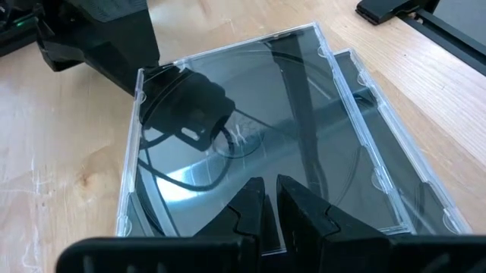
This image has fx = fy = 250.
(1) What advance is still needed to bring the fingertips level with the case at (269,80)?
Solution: 8.3 cm.
